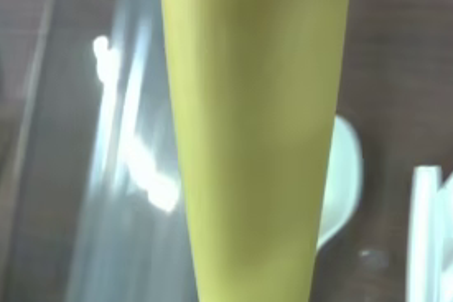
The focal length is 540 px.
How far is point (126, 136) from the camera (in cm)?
26.4
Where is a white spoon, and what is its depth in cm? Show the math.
Pixel: (343, 188)
Endpoints: (336, 234), (352, 126)
Span in pixels = √((352 - 336)² + (234 - 126)²) = 109 px
Actual span ≈ 4.6 cm
Distance from the camera = focal length · actual span / span in pixels = 540 · 4.6 / 109 = 22.8 cm
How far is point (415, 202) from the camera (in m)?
0.212
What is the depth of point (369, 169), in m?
0.226
